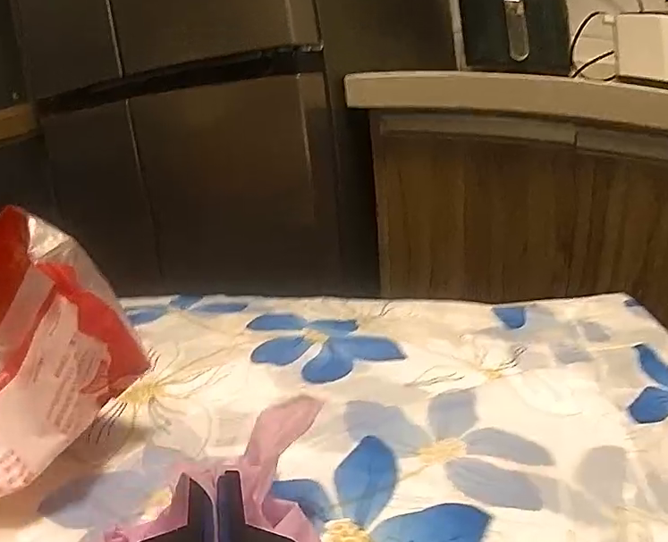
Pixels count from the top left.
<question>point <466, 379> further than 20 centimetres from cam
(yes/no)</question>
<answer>Yes</answer>
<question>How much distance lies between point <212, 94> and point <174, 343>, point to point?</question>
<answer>Approx. 58.2 centimetres</answer>
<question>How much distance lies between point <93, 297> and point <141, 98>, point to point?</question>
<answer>Approx. 79.7 centimetres</answer>
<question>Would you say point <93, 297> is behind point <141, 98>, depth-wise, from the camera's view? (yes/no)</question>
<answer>No</answer>
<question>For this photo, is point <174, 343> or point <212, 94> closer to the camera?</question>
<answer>Point <174, 343></answer>
